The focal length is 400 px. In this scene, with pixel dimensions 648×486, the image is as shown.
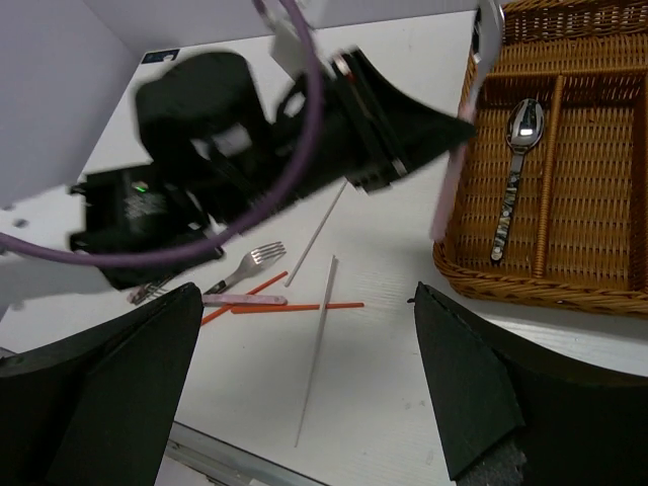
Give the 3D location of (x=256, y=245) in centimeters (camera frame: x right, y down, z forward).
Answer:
(-9.9, -0.5, 58.3)

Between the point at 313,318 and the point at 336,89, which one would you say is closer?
the point at 336,89

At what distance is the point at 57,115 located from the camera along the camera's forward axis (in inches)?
31.93

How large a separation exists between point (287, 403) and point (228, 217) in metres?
0.294

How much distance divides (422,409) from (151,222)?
0.330 meters

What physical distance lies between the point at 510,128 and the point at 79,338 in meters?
0.513

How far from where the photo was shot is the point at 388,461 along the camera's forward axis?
410 mm

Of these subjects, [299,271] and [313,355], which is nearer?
[313,355]

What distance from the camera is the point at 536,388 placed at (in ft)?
0.218

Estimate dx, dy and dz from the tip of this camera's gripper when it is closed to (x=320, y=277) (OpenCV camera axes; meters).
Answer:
(0.001, 0.021, 0.375)

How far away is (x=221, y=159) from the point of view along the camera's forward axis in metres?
0.219

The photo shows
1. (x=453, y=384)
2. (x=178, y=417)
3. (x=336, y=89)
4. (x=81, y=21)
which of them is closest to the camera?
(x=453, y=384)

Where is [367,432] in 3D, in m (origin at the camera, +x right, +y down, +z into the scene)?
(0.046, 0.199, 0.429)

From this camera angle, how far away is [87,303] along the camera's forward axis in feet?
2.178

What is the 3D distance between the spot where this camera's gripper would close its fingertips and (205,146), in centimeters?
11.0

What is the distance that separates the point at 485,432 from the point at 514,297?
36.0cm

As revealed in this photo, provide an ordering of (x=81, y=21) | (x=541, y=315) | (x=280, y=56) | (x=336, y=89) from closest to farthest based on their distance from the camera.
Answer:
(x=336, y=89), (x=280, y=56), (x=541, y=315), (x=81, y=21)

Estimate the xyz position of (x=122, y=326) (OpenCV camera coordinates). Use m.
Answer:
(-0.051, 0.019, 0.099)

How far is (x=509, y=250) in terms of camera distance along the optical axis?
44.6cm

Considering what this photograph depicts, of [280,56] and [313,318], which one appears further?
[313,318]

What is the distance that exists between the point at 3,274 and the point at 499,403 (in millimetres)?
281

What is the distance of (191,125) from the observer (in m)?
0.199

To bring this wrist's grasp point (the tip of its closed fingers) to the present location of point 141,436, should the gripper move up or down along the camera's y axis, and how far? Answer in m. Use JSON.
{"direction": "down", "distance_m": 0.032}

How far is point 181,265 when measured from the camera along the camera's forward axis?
27.0 cm

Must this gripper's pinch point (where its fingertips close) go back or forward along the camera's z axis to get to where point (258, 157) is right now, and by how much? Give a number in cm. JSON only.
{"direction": "forward", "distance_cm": 7.7}

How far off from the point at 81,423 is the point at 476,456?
85mm

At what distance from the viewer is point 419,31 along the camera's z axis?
641 millimetres
